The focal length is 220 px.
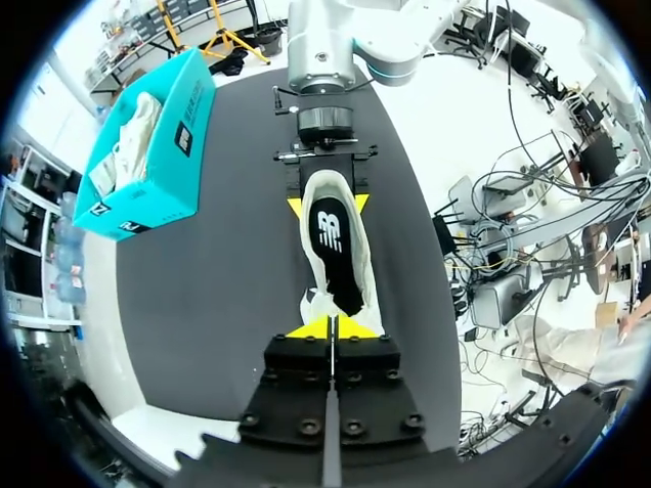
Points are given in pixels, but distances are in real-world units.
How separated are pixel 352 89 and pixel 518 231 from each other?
3.070 ft

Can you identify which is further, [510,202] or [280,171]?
[510,202]

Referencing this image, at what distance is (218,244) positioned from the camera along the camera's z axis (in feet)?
1.113

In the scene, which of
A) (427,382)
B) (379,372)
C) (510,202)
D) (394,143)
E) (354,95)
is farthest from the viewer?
(510,202)

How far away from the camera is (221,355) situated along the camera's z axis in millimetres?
302

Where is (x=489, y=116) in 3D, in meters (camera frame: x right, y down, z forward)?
(1.575, -1.223, 1.338)

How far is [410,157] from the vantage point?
47.95 inches

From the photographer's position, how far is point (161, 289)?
0.324 metres

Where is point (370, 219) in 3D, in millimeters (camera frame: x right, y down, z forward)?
(72, -40, 343)

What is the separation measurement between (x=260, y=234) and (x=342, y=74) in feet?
0.891

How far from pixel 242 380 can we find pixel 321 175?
345 millimetres

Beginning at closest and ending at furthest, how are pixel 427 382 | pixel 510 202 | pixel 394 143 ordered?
pixel 427 382
pixel 394 143
pixel 510 202

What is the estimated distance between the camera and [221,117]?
15.72 inches

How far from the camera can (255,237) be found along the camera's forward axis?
34.0 centimetres

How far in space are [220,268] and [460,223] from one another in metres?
1.082

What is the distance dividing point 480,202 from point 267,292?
3.176ft

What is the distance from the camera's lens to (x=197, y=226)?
1.136 ft

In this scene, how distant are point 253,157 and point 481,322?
3.865 feet

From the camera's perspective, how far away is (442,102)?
134.0 cm

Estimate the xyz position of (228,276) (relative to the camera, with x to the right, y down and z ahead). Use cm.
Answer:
(-16.0, 5.5, 32.8)

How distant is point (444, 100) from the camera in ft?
4.424

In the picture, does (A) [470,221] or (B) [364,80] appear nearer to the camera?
(B) [364,80]

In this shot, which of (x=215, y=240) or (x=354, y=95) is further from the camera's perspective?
(x=354, y=95)
